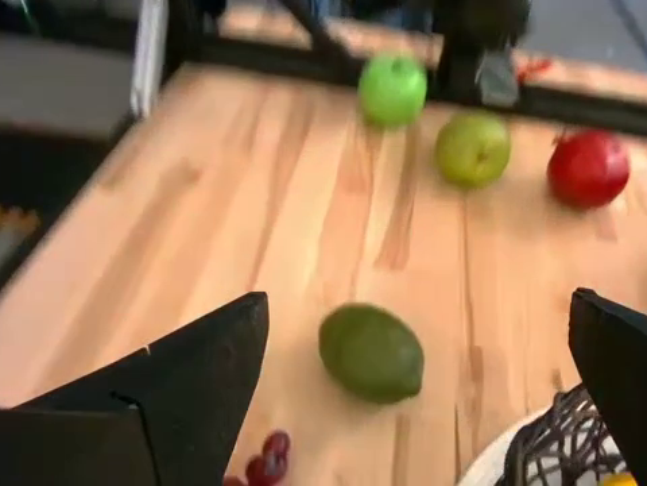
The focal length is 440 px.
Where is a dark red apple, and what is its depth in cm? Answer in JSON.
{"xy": [587, 168], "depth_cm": 44.0}
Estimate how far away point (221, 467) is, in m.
0.082
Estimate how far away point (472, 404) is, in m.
0.330
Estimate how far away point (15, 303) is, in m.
0.338
